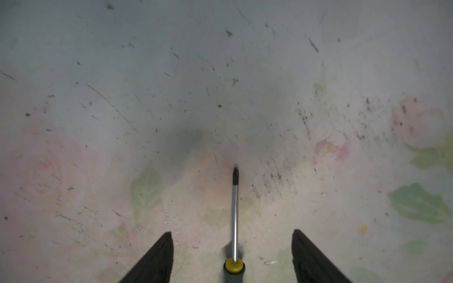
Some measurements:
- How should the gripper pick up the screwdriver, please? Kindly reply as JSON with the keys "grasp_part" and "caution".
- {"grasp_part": "handle", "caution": "keep the pointed tip away from people and avoid scraping the surface"}
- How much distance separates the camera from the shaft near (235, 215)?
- 5.3 in.
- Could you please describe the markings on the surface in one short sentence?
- The pale surface has dark scratches and scuffs along with faded green and pink floral-looking patches.
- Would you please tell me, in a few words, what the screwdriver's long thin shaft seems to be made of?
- Shiny metal, probably steel
